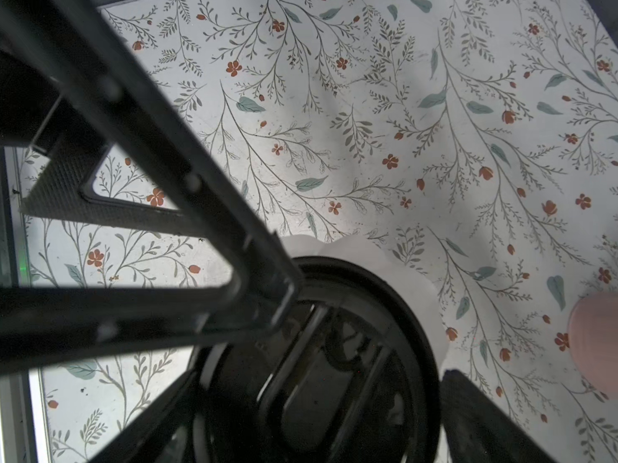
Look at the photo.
<question>Are the camera and point column 606, row 438 separated by more than 14 cm?</question>
<answer>Yes</answer>
<question>Are the camera and point column 393, row 430 separated by more than 6 cm?</question>
<answer>Yes</answer>
<question>Are the camera and point column 362, row 113 separated by more than 70 cm?</question>
<answer>No</answer>
<question>Are the camera and point column 43, row 449 separated by more than 20 cm?</question>
<answer>Yes</answer>
<question>Are the camera and point column 503, row 206 separated by more than 70 cm?</question>
<answer>No</answer>
<question>Are the camera and point column 355, row 24 separated by more than 20 cm?</question>
<answer>Yes</answer>
<question>Quick one: depth of point column 254, row 451? Measure in centimeters. Number only.</question>
<answer>9.9</answer>
